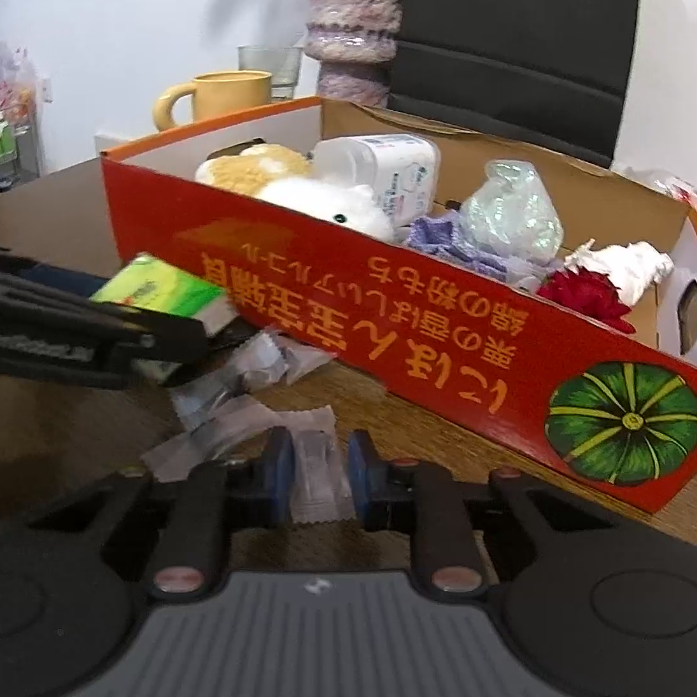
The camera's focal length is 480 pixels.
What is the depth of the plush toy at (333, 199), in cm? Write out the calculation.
Real span ≈ 6.5 cm
Endpoints: (276, 180), (387, 217)
Span in pixels = √((387 - 276)² + (217 - 180)²) = 117 px
Depth = focal length · real span / span in pixels = 480 · 6.5 / 117 = 26.7 cm
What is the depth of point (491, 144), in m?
0.326
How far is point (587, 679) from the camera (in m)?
0.034
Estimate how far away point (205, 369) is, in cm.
20.2
